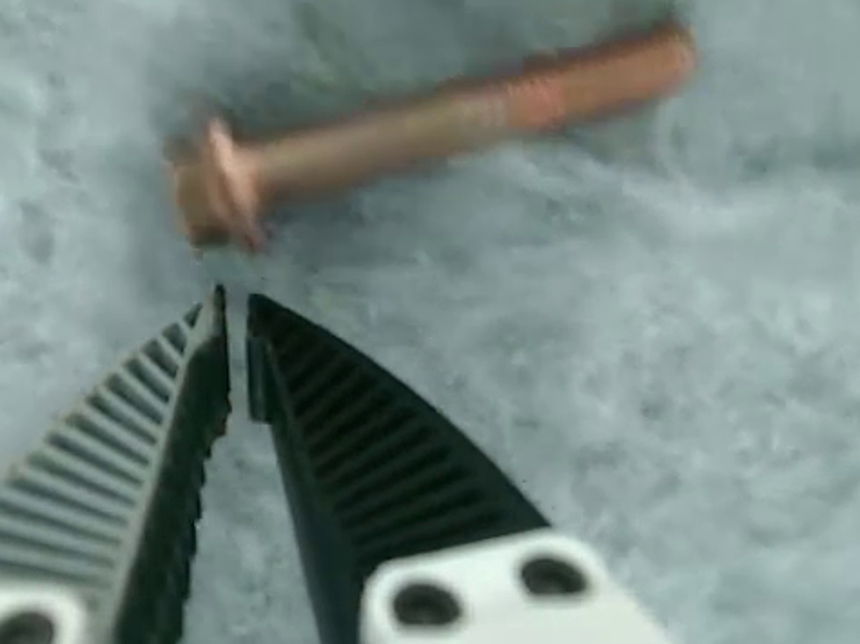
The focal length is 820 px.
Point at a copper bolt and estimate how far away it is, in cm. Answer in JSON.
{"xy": [436, 122], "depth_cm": 12.1}
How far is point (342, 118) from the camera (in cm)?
12.4
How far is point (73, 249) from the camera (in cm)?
13.0
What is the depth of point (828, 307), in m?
0.14
